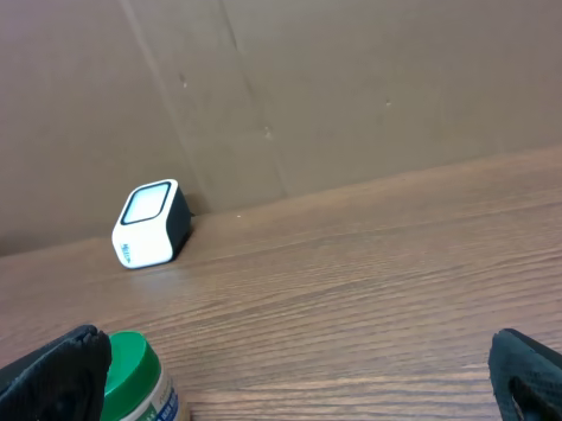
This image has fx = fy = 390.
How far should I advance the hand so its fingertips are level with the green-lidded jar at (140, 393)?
Estimated 107 mm.
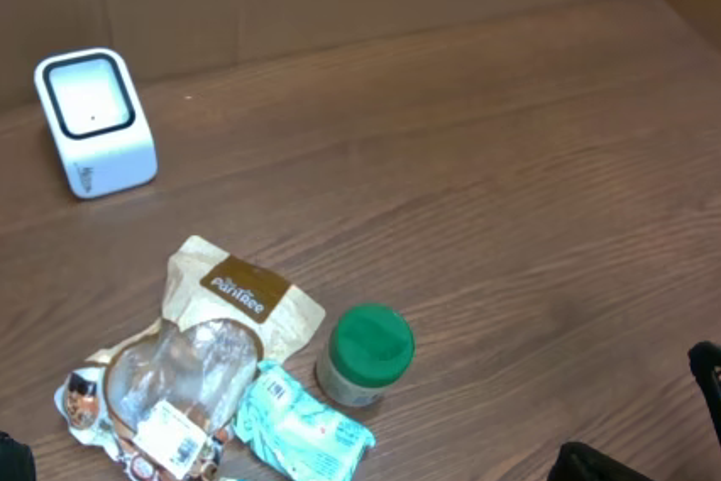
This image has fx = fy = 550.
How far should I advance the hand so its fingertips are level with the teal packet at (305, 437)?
Estimated 277 mm.
